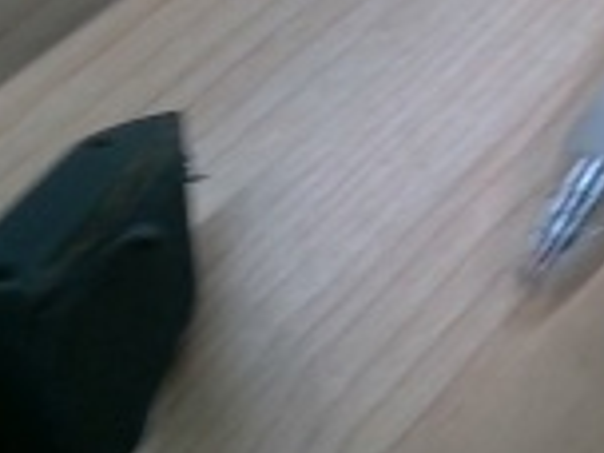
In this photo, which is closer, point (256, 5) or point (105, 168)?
point (105, 168)

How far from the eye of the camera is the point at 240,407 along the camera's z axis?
10.2cm

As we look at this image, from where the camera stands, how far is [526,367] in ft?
0.328

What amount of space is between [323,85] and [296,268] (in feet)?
0.086

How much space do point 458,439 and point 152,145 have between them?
4.7 cm

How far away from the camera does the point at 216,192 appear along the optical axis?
4.41 inches

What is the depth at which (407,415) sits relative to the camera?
0.100 metres

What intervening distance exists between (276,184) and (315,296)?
16 millimetres

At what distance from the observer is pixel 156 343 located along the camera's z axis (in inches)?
3.32

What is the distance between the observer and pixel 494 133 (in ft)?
0.366

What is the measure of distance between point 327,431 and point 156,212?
0.034m

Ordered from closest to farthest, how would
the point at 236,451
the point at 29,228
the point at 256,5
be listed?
the point at 29,228 → the point at 236,451 → the point at 256,5

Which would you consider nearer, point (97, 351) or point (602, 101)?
point (97, 351)

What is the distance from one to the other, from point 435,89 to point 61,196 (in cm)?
5.6

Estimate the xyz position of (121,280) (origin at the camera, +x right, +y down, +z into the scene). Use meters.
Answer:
(-0.015, 0.004, 0.076)

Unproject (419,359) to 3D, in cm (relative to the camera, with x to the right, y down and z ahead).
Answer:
(1.4, 1.5, 10.2)

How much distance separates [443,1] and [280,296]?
4.8 cm

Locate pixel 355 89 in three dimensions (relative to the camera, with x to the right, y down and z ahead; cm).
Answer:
(0.8, -1.9, 11.6)

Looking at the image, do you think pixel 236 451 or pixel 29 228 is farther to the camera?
pixel 236 451

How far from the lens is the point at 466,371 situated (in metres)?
0.101

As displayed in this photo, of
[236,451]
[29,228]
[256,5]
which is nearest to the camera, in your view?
[29,228]

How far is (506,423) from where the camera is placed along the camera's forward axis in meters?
0.098

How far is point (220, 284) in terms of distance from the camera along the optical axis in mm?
107
